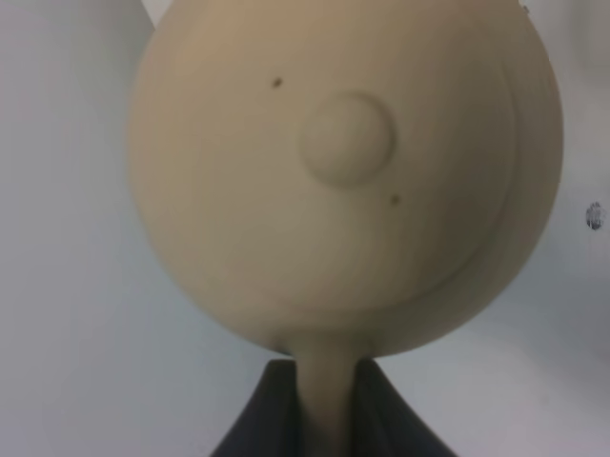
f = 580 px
Please verify whether the lens is less than 200 millimeters from point (109, 423).
Nope
Judge whether point (69, 258) lies more than 200 millimeters away from the camera.
Yep
Quick check: how far is point (30, 123) from point (85, 407)? In mm, please. Leave out the unit.
170
